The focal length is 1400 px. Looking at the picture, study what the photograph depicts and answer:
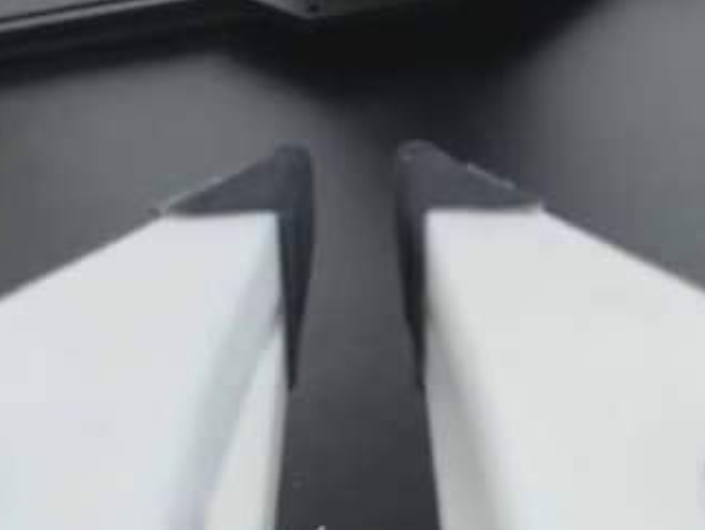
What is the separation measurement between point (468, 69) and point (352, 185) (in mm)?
87

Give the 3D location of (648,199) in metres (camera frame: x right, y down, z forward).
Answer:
(0.106, -0.024, 0.502)

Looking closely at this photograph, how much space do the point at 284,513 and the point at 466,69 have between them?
241 millimetres

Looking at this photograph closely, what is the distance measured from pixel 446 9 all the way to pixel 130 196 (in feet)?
0.55

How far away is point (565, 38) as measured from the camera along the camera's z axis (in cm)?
59.6

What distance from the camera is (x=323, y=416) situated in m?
0.45

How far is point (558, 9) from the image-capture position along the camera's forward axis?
615 millimetres

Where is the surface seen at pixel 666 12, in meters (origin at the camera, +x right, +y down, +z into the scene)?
(0.135, -0.108, 0.596)

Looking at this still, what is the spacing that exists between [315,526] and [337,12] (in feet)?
0.90

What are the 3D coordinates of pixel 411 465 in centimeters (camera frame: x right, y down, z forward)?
(1.8, 6.1, 42.8)

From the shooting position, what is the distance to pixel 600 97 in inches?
21.92

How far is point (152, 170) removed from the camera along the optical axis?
58.1cm

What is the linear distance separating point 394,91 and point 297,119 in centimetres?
4.3

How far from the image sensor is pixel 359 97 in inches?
23.32

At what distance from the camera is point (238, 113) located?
23.74 inches

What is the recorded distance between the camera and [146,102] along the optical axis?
0.62m

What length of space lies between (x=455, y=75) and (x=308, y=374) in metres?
0.18

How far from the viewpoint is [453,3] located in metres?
0.62
